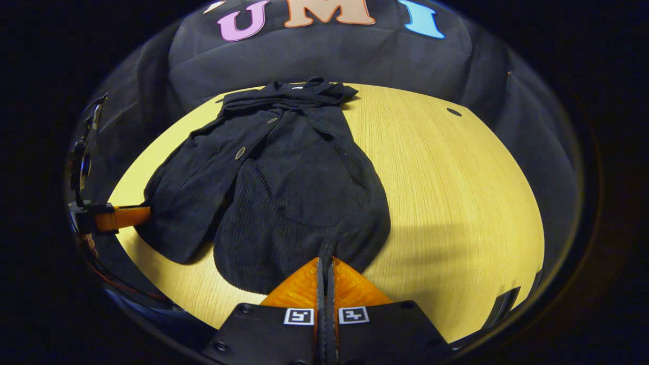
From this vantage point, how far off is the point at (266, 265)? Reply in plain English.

The camera sees the point at (266, 265) at a depth of 121 mm.

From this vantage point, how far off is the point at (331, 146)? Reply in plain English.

The camera sees the point at (331, 146) at a depth of 234 mm.

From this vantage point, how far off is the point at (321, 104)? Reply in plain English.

The camera sees the point at (321, 104) at a depth of 325 mm.

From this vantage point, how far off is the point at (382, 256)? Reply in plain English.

The camera sees the point at (382, 256) at a depth of 132 mm.

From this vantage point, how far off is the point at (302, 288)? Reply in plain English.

The camera sees the point at (302, 288) at a depth of 85 mm.

